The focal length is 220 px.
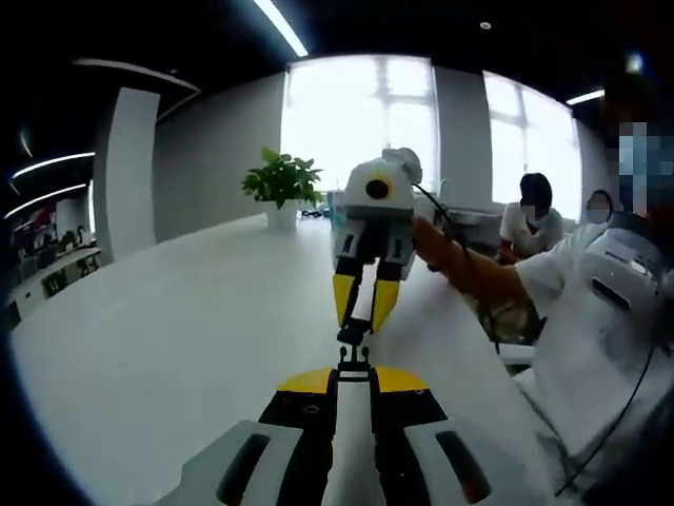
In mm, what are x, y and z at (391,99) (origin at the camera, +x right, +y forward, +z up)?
(490, 1941, 1830)

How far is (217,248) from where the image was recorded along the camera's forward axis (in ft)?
2.118

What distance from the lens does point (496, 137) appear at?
182.8cm

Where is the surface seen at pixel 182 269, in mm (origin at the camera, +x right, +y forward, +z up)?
(-407, 443, -11)

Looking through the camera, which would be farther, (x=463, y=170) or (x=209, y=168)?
(x=209, y=168)

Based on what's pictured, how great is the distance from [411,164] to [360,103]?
244.8 centimetres

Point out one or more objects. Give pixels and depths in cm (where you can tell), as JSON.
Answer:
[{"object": "potted plant", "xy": [283, 186], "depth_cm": 88.1}, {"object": "white table", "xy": [158, 349]}]

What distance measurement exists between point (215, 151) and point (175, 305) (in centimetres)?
305.4

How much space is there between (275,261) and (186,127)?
3.630 m

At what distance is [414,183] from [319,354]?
0.695ft

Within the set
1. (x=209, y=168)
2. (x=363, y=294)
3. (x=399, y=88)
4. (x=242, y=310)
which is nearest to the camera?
(x=242, y=310)

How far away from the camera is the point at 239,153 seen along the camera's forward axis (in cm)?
235.3

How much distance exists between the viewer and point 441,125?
75.01 inches

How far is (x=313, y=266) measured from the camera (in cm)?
47.9

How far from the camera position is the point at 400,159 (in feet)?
0.760

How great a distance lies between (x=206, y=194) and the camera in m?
2.563

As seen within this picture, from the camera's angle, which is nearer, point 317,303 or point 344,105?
point 317,303

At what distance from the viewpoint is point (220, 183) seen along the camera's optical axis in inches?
98.43
